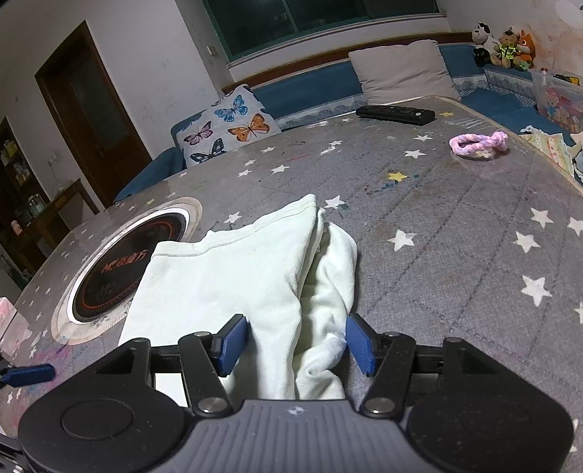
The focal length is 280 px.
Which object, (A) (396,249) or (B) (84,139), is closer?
(A) (396,249)

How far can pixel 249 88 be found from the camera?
1688 mm

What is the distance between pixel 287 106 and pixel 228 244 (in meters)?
1.778

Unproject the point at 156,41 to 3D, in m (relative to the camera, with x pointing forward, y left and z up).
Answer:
(1.610, 1.024, 1.506)

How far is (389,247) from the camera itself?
8.24 inches

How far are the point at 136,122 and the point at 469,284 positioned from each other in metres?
2.544

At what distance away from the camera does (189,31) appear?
1608mm

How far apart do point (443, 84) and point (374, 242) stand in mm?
1726

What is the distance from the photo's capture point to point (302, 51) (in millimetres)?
2107

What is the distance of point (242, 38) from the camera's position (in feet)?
7.180

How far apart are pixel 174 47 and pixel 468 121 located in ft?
7.003

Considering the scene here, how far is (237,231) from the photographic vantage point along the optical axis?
0.233 m

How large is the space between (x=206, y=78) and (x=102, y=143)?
1.371 meters

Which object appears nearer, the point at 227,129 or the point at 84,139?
the point at 227,129

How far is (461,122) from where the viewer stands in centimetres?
35.5

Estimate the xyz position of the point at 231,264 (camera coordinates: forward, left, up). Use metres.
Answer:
(0.208, 0.045, -0.021)

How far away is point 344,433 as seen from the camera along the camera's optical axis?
46 millimetres

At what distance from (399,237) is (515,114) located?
1.421 m

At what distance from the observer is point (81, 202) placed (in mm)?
2481

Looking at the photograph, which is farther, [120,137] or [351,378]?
[120,137]

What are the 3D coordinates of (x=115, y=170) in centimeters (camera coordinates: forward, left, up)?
(250.0, 182.8, 71.0)

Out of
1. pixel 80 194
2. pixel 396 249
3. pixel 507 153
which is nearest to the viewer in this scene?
pixel 396 249

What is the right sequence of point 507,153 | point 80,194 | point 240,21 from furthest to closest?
1. point 80,194
2. point 240,21
3. point 507,153
